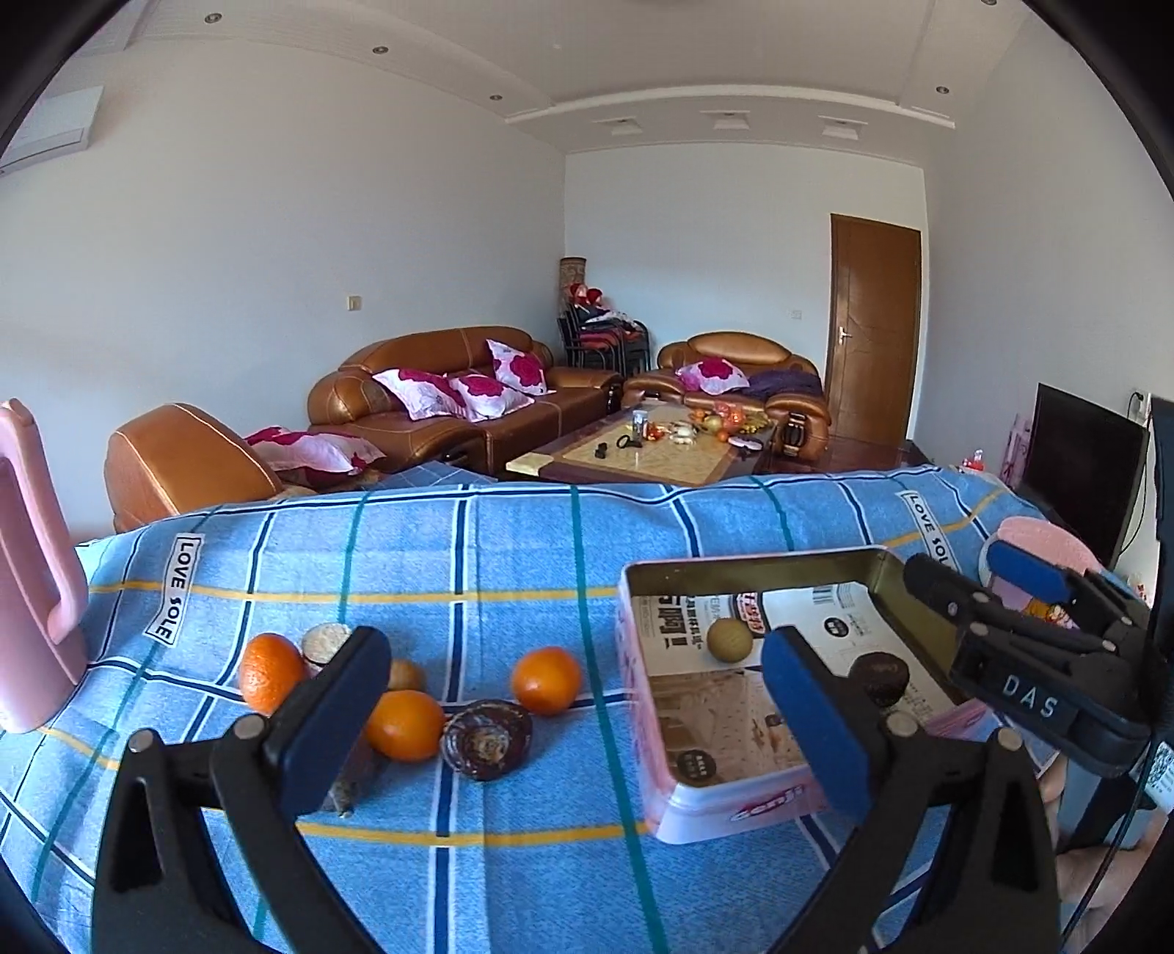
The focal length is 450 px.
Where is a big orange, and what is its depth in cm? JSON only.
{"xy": [548, 677], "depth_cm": 20.8}
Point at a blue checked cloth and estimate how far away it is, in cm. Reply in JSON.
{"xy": [544, 859], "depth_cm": 13.7}
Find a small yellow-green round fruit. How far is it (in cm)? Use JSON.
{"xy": [731, 641], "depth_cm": 23.1}
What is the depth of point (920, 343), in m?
3.015
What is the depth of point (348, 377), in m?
2.112
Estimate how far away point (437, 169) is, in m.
2.454
